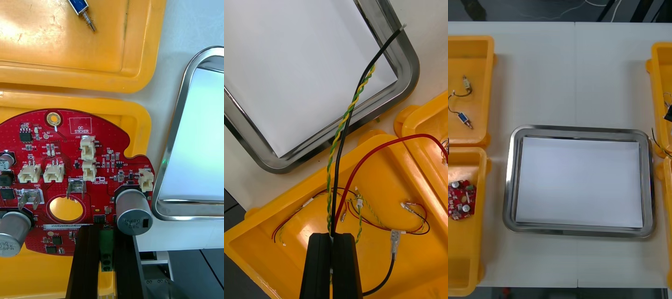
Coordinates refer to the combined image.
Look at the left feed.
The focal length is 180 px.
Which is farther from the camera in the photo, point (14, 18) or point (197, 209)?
point (197, 209)

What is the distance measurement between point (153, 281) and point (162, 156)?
0.498 meters

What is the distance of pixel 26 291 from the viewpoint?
0.901 feet

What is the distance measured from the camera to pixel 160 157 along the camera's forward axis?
29.1 cm

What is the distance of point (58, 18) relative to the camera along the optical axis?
0.208 meters

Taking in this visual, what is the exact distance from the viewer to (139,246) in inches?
14.19

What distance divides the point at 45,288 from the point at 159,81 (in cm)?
35.3

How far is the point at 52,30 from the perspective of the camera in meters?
0.211

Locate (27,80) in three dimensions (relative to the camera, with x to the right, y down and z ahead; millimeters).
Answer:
(-73, -59, 168)

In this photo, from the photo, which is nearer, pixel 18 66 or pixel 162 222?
pixel 18 66

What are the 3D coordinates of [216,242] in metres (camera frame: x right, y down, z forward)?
(0.234, 0.208, 0.388)

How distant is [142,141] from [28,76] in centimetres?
13.1

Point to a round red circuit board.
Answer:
(70, 172)

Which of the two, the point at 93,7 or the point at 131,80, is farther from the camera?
the point at 93,7

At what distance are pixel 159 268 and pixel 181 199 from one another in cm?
43.6

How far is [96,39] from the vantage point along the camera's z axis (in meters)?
0.221

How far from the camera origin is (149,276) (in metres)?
0.574

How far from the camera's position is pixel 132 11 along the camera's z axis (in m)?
0.203

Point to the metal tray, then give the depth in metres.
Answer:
(169, 154), 0.265 metres
